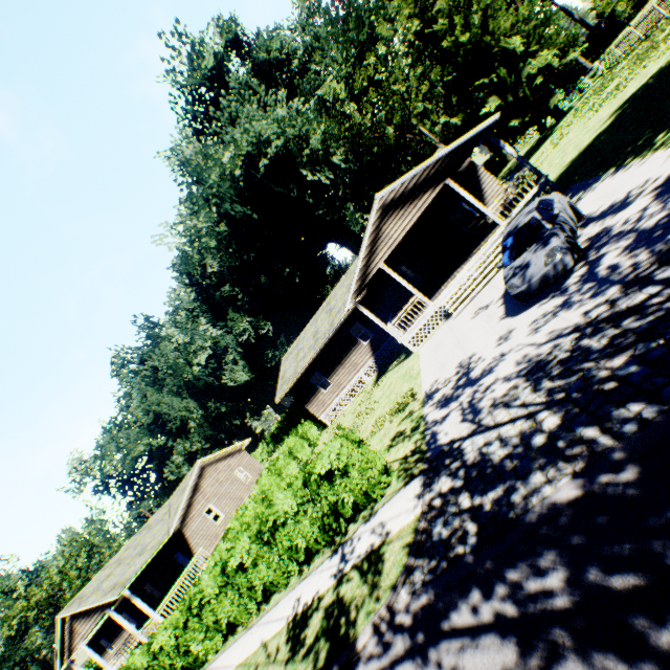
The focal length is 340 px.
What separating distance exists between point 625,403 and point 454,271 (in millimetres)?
15415

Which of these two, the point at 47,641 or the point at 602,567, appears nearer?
the point at 602,567

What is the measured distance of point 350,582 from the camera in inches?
301

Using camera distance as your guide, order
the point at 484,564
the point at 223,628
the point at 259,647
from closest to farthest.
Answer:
the point at 484,564, the point at 259,647, the point at 223,628

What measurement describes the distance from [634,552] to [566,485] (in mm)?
1226

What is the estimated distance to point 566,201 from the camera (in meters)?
11.1

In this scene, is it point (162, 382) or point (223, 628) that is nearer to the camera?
point (223, 628)

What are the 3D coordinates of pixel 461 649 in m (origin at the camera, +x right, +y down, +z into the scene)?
(1.64, 4.08, 4.34)

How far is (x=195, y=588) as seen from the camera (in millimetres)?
13422

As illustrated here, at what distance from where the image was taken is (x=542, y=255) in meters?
8.97

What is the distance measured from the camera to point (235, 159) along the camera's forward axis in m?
30.5

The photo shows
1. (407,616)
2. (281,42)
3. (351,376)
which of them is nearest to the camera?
(407,616)

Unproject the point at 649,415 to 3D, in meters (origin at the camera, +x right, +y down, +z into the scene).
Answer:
(4.05, 1.03, 4.32)

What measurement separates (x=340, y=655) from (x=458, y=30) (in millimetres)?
44934

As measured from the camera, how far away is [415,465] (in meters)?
9.12

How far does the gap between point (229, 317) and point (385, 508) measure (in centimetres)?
3298

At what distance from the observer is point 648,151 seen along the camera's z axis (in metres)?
10.2

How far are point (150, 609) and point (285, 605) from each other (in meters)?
16.7

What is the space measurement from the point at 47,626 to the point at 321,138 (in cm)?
10748

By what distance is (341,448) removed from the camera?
946cm

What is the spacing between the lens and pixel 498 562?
475 centimetres

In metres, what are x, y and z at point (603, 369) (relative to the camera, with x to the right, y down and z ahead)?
(4.41, 0.56, 5.50)

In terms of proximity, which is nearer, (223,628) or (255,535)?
(255,535)
